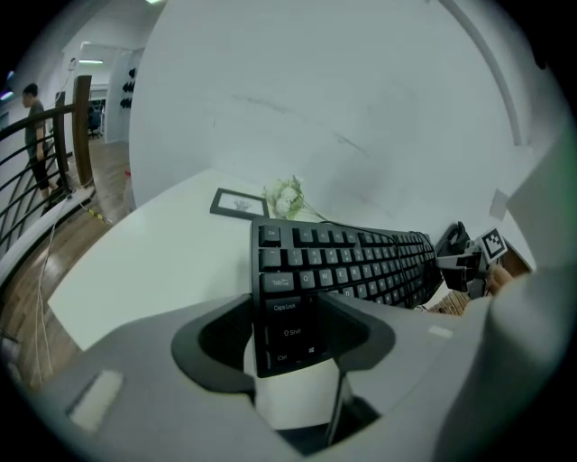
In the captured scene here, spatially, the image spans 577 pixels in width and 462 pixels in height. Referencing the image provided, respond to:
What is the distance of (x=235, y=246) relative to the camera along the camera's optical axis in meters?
0.27

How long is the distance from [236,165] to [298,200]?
0.30 meters

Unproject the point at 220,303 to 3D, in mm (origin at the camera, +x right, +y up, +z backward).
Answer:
(-38, -42, -66)

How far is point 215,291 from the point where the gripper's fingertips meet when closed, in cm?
15.0

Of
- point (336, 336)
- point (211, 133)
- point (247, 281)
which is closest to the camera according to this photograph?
point (336, 336)

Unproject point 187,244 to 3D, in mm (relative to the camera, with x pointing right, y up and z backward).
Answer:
(-188, -28, -223)

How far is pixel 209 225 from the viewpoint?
28.0cm

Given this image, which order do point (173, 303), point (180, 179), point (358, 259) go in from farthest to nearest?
point (180, 179)
point (173, 303)
point (358, 259)

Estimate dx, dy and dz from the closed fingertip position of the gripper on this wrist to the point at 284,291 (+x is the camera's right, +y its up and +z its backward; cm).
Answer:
(-1.0, 0.9, 1.7)

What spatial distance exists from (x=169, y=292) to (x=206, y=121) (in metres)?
0.57

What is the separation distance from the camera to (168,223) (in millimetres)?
232

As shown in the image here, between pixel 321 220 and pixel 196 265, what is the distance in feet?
1.44

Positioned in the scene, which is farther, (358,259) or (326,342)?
(358,259)

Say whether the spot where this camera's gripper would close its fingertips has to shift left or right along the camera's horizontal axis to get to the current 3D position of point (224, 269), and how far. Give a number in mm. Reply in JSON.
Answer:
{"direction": "left", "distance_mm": 119}

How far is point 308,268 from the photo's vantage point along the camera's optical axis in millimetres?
104

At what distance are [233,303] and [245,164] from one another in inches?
20.62

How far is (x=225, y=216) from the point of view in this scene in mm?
321

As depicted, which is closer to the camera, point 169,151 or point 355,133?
point 355,133

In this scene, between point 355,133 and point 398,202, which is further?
point 398,202

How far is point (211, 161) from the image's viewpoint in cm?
47.7

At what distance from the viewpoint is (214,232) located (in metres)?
0.27

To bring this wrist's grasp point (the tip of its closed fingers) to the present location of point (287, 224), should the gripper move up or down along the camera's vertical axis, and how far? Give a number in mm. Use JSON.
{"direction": "up", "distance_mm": 57}

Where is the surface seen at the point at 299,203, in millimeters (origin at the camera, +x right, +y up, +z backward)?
(37, 76, -398)

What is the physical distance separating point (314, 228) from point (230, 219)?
0.26 m

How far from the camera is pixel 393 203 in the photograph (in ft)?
1.73

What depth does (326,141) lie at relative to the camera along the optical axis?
421 mm

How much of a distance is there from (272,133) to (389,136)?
437 millimetres
